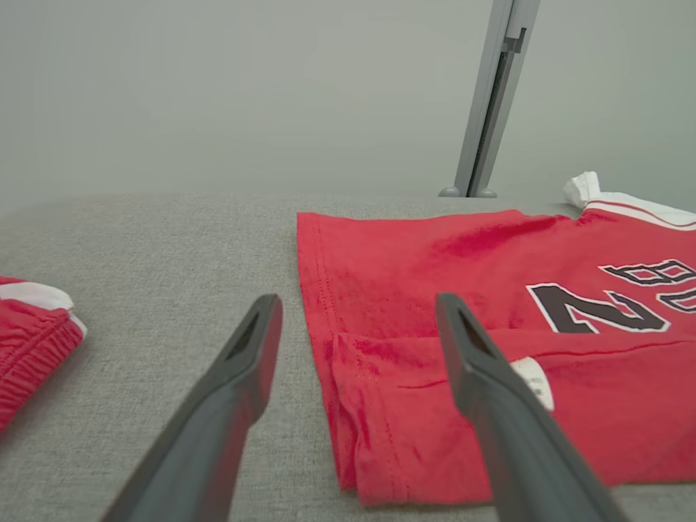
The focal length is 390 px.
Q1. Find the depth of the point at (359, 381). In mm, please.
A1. 168 millimetres.

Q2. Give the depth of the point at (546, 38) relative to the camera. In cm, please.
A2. 59.3 centimetres.

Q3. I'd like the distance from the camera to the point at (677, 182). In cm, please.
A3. 72.7 centimetres.

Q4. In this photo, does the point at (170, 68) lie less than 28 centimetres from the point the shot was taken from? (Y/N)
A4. N.

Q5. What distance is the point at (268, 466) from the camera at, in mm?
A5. 155 millimetres.

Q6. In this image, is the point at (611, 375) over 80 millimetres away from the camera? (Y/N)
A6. Y.

